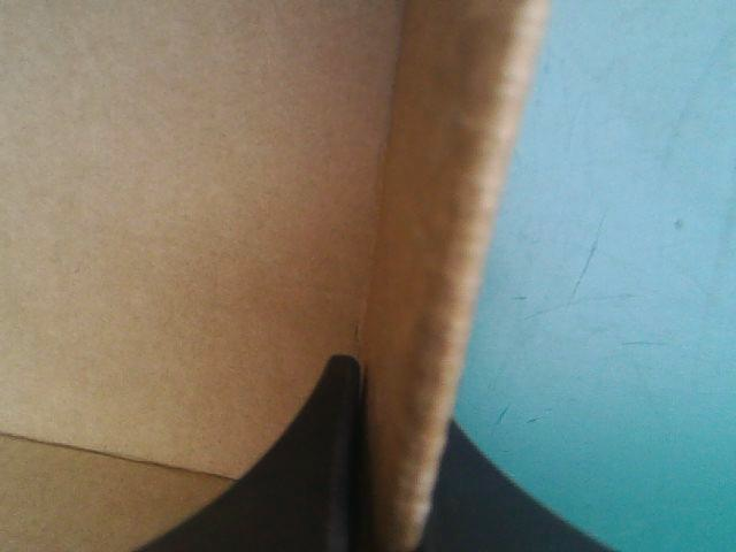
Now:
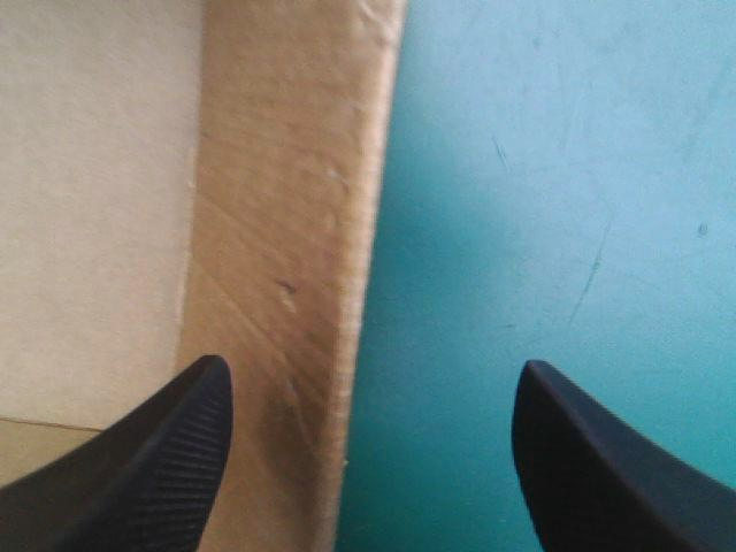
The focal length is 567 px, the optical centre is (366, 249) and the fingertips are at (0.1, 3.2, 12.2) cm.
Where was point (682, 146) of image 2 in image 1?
[661, 155]
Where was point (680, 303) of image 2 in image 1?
[659, 284]
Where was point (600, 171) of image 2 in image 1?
[597, 174]
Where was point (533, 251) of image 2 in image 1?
[542, 235]
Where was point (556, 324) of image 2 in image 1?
[559, 299]
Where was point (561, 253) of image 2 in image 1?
[566, 239]
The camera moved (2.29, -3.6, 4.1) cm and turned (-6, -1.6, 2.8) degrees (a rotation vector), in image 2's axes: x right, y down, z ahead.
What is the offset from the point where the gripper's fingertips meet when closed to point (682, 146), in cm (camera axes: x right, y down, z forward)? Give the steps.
Same point in image 1: (661, 155)
Lens distortion: small
Corrected for the turn = (661, 155) rotated by (6, 1.6, -2.8) degrees = (682, 75)
Shift in y = 75 - 146 = -71 px
Pixels from centre = 75 - 249 = -174 px
Depth = (focal length · move down - pixels from centre · move ahead) / shift = (567 · (-3.6) - (-174) · 4.1) / (-71) = (-2041.2 - (-713.4)) / (-71) = -1327.8 / (-71) = 18.7 cm
Right of the camera = (x - centre x) · depth / focal length = (682 - 366) · 18.7 / 567 = 10.4 cm
Down from the camera = (y - centre y) · depth / focal length = (146 - 249) · 18.7 / 567 = -3.4 cm
From the fingertips = (right, down, depth) - fingertips = (10.4, -3.4, 18.7) - (0.1, 3.2, 12.2) = (10.3, -6.6, 6.5) cm
Is that point where the fingertips would close? no
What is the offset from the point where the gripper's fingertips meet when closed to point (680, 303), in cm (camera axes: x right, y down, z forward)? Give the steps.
Same point in image 1: (659, 284)
Lens distortion: small
Corrected for the turn = (659, 284) rotated by (6, 1.6, -2.8) degrees = (679, 210)
Shift in y = 210 - 303 = -93 px
Pixels from centre = 210 - 249 = -39 px
Depth = (focal length · move down - pixels from centre · move ahead) / shift = (567 · (-3.6) - (-39) · 4.1) / (-93) = (-2041.2 - (-159.9)) / (-93) = -1881.3 / (-93) = 20.2 cm
Right of the camera ≈ 11.0 cm
Down from the camera ≈ 1.9 cm
From the fingertips = (right, down, depth) - fingertips = (11.0, 1.9, 20.2) - (0.1, 3.2, 12.2) = (10.9, -1.3, 8.0) cm
Is that point where the fingertips would close? no
